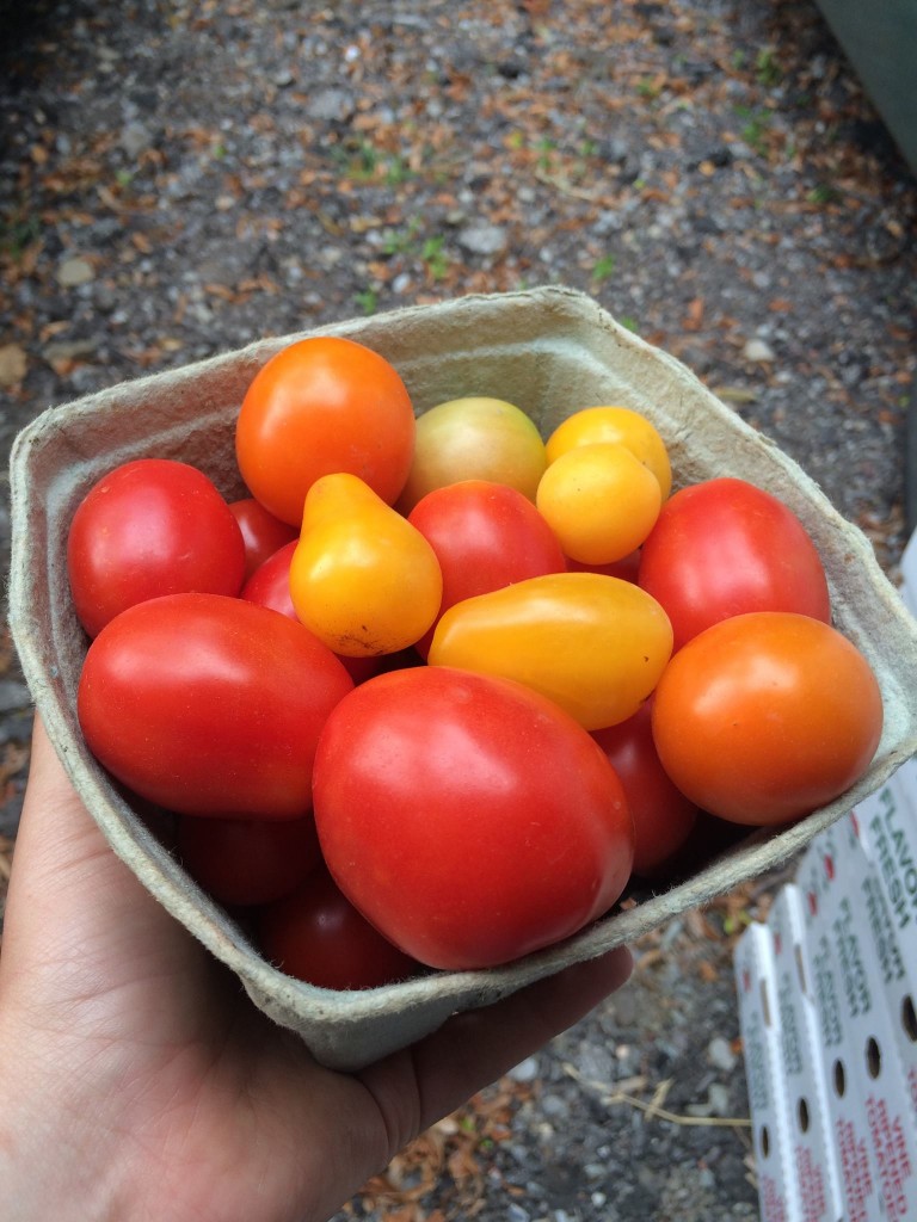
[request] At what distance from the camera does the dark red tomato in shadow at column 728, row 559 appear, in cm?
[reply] 24.3 cm
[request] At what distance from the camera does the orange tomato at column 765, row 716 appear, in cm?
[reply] 22.2 cm
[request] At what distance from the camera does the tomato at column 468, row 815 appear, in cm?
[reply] 21.1 cm
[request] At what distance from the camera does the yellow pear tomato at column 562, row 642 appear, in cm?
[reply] 22.5 cm
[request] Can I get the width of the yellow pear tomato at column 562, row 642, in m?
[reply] 0.019 m
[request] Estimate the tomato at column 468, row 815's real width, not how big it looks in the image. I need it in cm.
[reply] 3.9 cm
